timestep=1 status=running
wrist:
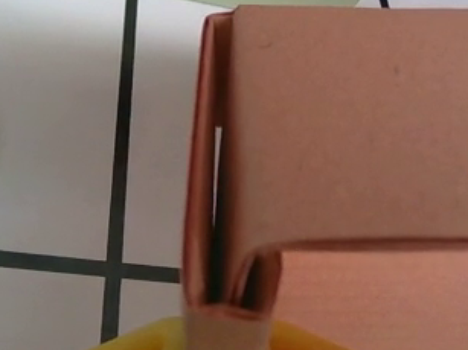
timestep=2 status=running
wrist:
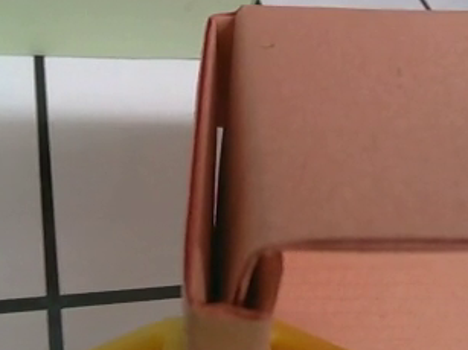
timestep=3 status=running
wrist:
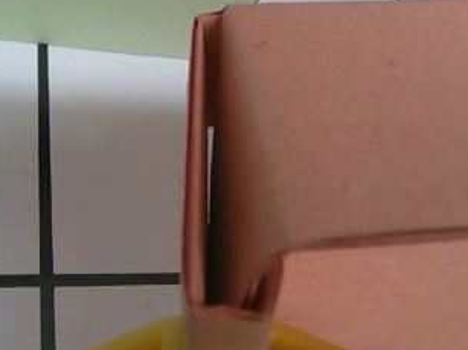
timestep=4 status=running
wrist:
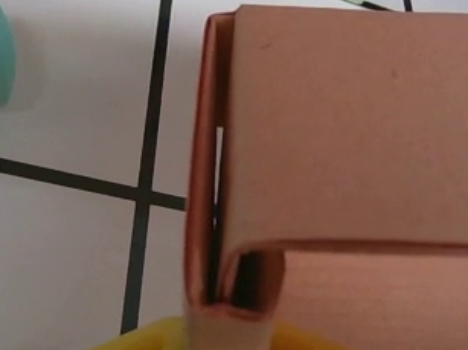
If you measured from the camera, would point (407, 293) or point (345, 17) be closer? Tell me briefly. Going with point (345, 17).
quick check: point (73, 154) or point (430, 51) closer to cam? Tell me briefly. Point (430, 51).
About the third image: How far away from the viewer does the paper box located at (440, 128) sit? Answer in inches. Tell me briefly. It's roughly 2in from the lens.
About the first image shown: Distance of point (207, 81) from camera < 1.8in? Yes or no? No
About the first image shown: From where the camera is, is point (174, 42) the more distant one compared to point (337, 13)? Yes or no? Yes
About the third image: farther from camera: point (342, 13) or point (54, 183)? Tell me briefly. Point (54, 183), by depth.
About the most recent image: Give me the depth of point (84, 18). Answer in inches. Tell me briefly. Point (84, 18) sits about 7in away.
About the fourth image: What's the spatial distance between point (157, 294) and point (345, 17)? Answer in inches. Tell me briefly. My estimate is 4in.
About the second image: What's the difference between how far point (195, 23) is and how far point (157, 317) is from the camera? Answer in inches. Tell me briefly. Point (195, 23) is 2in farther back.
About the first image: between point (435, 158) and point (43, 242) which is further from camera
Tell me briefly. That's point (43, 242).
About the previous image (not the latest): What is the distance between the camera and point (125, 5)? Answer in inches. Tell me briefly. 9in.
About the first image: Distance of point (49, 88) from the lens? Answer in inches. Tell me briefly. Close to 6in.
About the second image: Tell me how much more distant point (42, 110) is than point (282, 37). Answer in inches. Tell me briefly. Around 5in deeper.
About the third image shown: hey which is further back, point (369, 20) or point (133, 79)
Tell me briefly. Point (133, 79), I'd say.
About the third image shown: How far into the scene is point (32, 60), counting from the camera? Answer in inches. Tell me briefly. Close to 9in.
